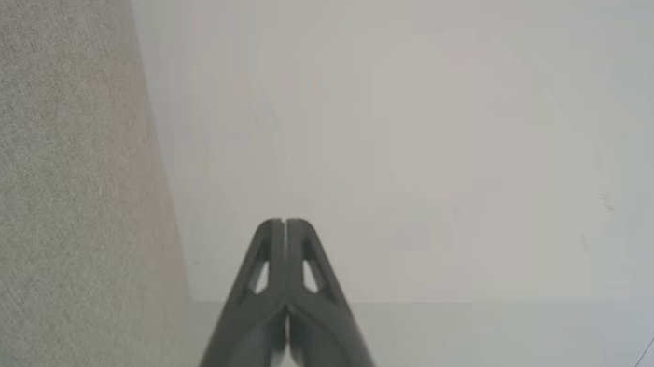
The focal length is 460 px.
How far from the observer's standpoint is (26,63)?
0.660 feet

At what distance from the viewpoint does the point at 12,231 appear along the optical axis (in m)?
0.19

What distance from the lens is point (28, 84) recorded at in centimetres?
20.3

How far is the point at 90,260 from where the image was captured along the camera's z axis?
270 millimetres

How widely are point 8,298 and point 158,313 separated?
218 mm

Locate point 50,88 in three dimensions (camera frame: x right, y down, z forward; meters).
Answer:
(-0.143, -0.049, 0.222)

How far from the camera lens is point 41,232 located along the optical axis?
0.22 meters

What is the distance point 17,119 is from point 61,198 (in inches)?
2.11

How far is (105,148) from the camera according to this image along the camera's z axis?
0.956ft

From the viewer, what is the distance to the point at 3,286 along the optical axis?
0.19m

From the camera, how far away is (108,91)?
0.29 metres

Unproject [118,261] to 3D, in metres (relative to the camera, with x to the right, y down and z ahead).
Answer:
(-0.145, 0.054, 0.310)

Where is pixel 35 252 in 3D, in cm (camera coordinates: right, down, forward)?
(-14.2, 3.4, 21.2)

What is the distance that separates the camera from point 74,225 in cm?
24.8
